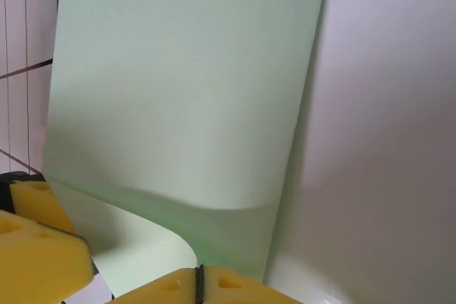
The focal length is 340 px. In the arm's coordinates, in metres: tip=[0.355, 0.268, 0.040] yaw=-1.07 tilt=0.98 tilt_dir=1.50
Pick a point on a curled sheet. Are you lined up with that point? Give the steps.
Curled sheet: pixel (185, 81)
Spot straight below the gripper: (262, 268)
Gap right in the image ≈ -0.017 m
Gap up in the image ≈ 0.062 m
Image right, in the arm's axes = (cos(yaw), sin(yaw)) = (cos(-1.07), sin(-1.07)) = (0.480, -0.877)
Image up, in the arm's axes = (-sin(yaw), cos(yaw)) = (0.877, 0.480)
Move = gap right × image right + gap up × image up = -0.017 × (0.480, -0.877) + 0.062 × (0.877, 0.480) = (0.046, 0.045) m
New position = tip + move = (0.355, 0.268) + (0.046, 0.045) = (0.401, 0.313) m
Distance to move = √(0.046² + 0.045²) = 0.064 m
Lined up (within 0.02 m)? 0.064 ≥ 0.02, so no
